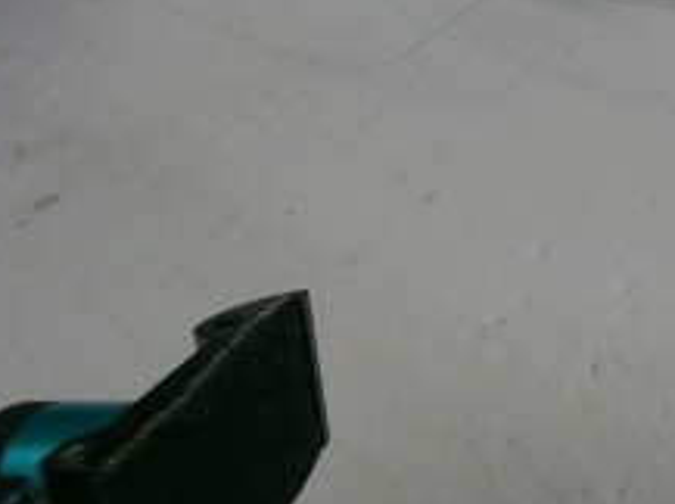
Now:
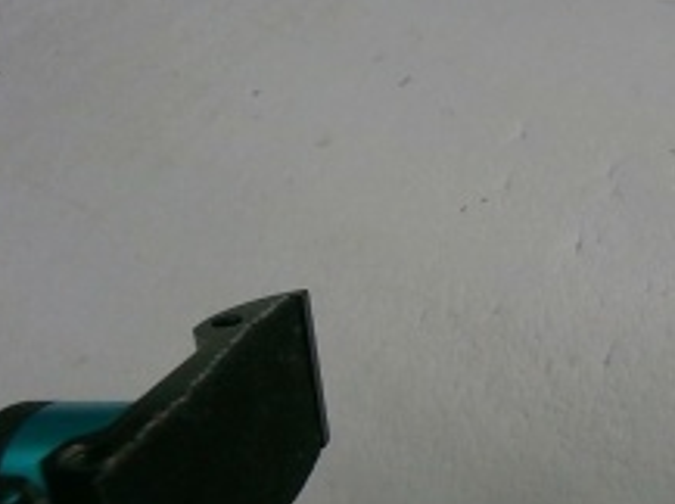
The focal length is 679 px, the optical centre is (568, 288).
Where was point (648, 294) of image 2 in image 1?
[663, 420]
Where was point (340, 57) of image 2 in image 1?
[370, 174]
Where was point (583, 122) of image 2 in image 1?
[601, 237]
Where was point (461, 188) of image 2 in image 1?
[481, 308]
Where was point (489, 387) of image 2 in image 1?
out of view
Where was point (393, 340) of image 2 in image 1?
[410, 470]
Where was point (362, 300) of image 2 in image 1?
[381, 427]
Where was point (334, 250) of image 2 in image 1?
[356, 374]
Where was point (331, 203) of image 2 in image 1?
[355, 325]
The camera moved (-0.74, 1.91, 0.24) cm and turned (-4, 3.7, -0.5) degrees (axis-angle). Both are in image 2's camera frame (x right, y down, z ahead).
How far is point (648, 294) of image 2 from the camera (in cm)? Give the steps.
In image 1: (663, 420)
Lens distortion: small
Without the rotation = (663, 420) rotated by (4, -3.7, 0.5) degrees = (617, 371)
Parallax in y = 371 - 294 = 77 px
Pixels from centre = 371 - 288 = 83 px
Depth = (focal length * move down - pixels from centre * move ahead) / parallax = (679 * 1.91 - 83 * 0.24) / 77 = (1296.89 - 19.92) / 77 = 1276.97 / 77 = 16.6 cm
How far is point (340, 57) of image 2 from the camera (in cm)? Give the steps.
In image 1: (370, 174)
Lens distortion: small
Without the rotation = (370, 174) rotated by (4, -3.7, 0.5) degrees = (319, 120)
Parallax in y = 120 - 57 = 63 px
Pixels from centre = 120 - 288 = -168 px
Depth = (focal length * move down - pixels from centre * move ahead) / parallax = (679 * 1.91 - (-168) * 0.24) / 63 = (1296.89 - (-40.32)) / 63 = 1337.21 / 63 = 21.2 cm
